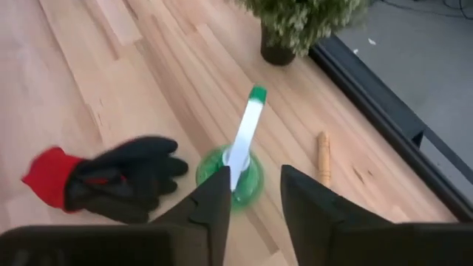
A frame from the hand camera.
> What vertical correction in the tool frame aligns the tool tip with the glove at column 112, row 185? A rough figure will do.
4 inches down
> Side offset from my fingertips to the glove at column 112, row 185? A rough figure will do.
6 inches to the left
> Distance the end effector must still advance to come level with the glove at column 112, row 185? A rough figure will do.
Around 6 inches
